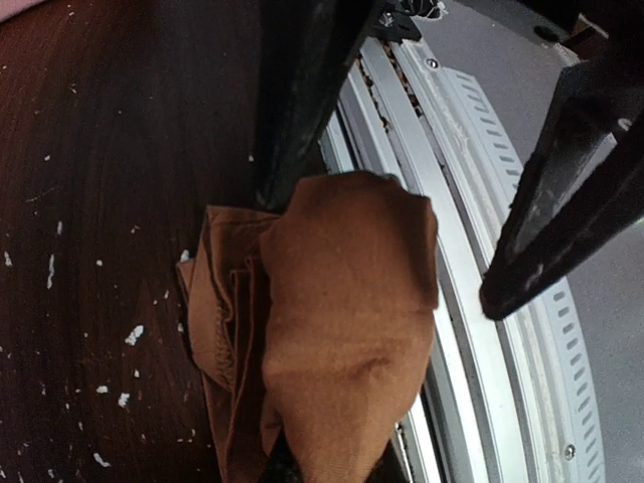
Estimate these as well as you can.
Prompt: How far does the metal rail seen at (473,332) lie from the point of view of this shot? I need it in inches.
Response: 6.0 inches

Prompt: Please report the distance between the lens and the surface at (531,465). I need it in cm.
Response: 13.9 centimeters

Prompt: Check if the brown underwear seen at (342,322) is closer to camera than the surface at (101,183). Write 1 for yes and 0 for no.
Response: 1

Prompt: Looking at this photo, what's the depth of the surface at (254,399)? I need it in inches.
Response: 3.9 inches

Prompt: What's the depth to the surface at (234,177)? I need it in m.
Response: 0.134 meters

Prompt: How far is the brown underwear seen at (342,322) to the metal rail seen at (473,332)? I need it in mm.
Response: 104 millimeters

